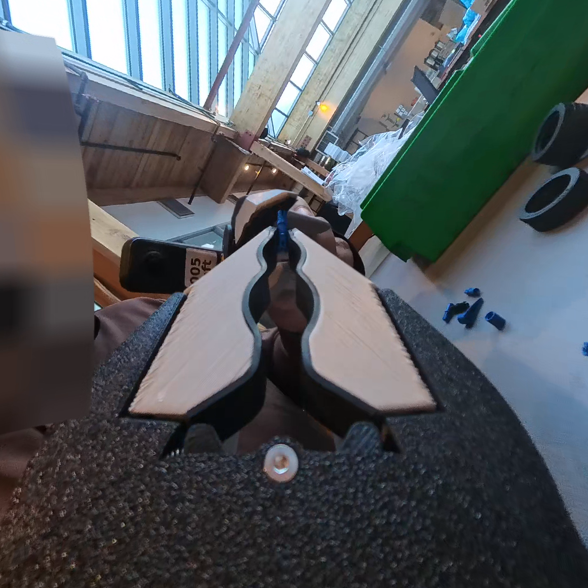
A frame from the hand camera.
Prompt: distance from camera to point (478, 20), in cm? Digits only.
Response: 257.6

Prompt: Now find how far point (478, 20) is from point (372, 207). Report lengths in cm. Digits only.
Response: 356.9

Prompt: Using depth, how far is point (294, 545) from point (198, 587), in cm? Digits only.
Response: 1.3

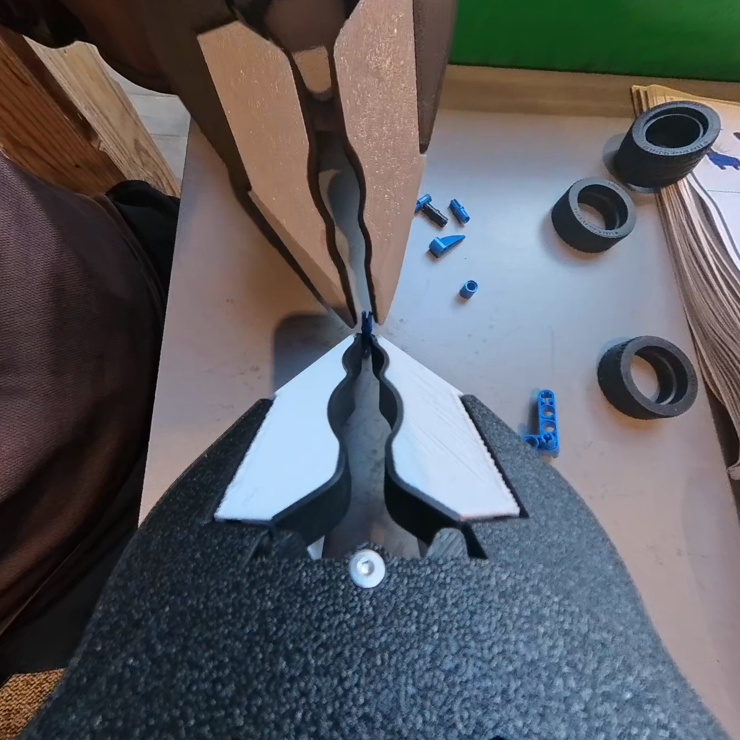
Prompt: distance from camera to point (199, 53), in cm? Digits only.
Response: 9.3

Prompt: Now find how far point (199, 53) is from point (673, 341). Report lengths in cm. Digits only.
Response: 25.3

Prompt: Using depth, how far is point (50, 510) from point (322, 598), in cm? Digits only.
Response: 19.5

